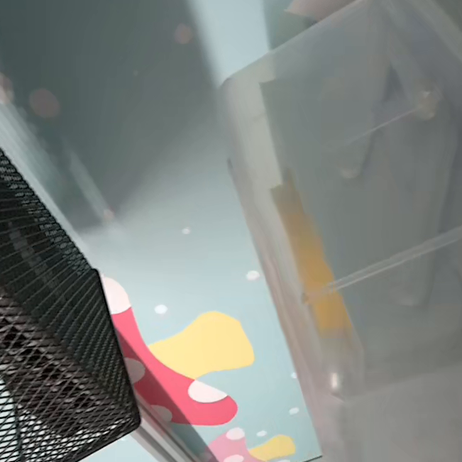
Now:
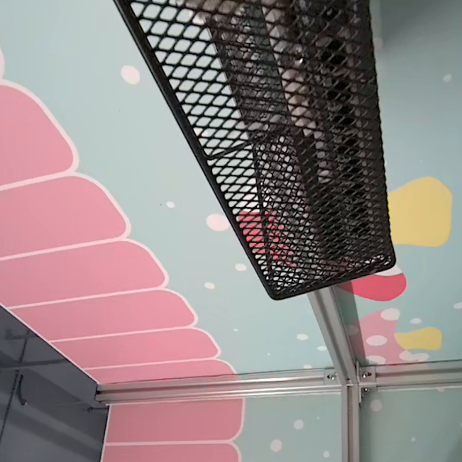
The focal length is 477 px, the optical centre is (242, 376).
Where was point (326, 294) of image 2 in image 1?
[156, 436]
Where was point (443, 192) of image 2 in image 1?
[230, 322]
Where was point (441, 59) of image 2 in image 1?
[172, 219]
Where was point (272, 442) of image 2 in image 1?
out of view
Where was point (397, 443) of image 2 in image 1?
out of view
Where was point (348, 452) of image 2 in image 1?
out of view
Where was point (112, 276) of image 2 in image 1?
out of view
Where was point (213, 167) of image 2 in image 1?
out of view
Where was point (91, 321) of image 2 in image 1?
out of view
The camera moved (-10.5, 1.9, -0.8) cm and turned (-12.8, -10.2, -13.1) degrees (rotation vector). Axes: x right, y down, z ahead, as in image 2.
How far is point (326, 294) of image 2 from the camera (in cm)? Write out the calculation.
In image 1: (156, 436)
Lens distortion: small, but non-square pixels can throw off triangulation
Depth by eye ≈ 60.8 cm
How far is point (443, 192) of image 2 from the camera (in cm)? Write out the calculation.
In image 1: (230, 322)
Lens distortion: small, but non-square pixels can throw off triangulation
Depth by eye ≈ 48.4 cm
